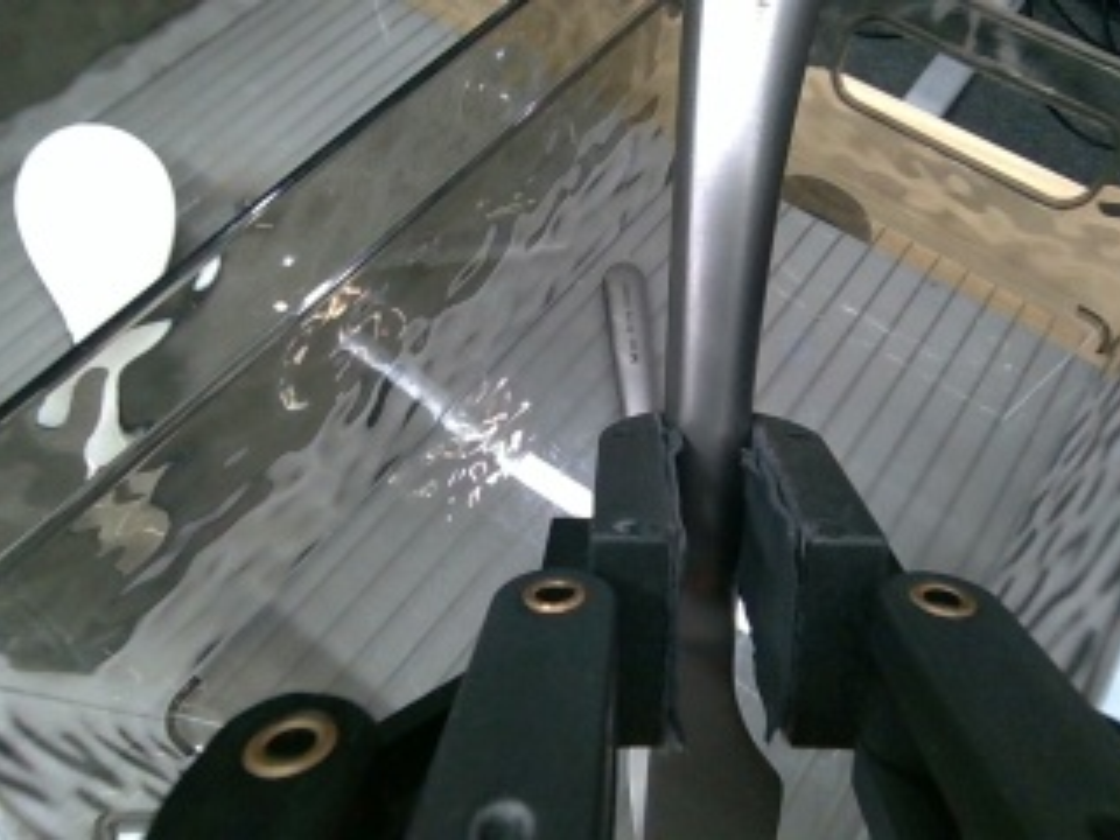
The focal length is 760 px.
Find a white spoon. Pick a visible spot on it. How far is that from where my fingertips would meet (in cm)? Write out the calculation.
Where the fingertips would meet: at (685, 464), depth: about 11.2 cm
White spoon: at (92, 190), depth: about 22.4 cm
Ahead = object depth - fingertip depth = 22.4 - 11.2 = 11.2 cm
Right of the fingertips: about -16.7 cm
Down from the fingertips: about -7.5 cm
Distance = sqrt(ahead^2 + right^2 + down^2) = sqrt(11.2^2 + (-16.7)^2 + (-7.5)^2) = 21.5 cm
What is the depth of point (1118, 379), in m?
0.209
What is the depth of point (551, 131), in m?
0.185
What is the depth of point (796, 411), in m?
0.224
